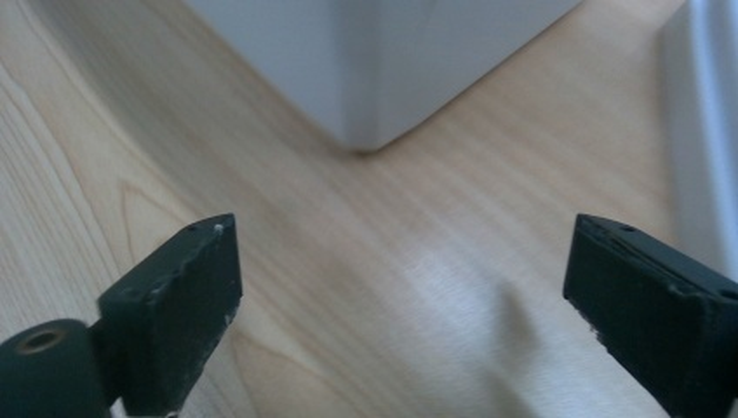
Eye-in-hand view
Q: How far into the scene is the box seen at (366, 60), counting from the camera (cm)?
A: 9.9 centimetres
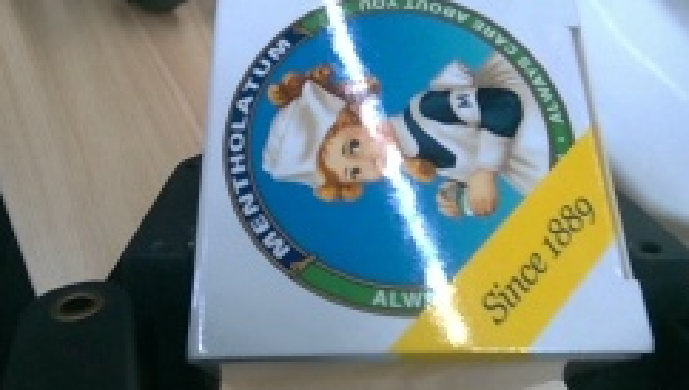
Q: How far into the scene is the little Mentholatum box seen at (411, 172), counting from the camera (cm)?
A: 6.7 centimetres
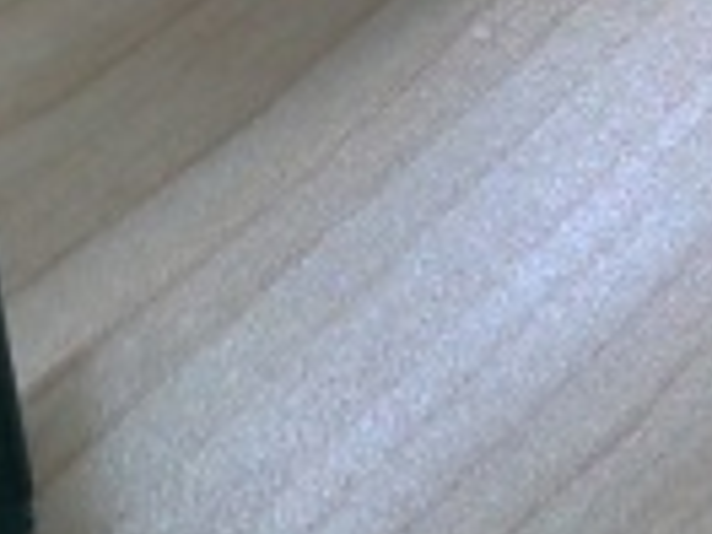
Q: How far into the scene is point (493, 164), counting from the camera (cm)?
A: 10.9 centimetres
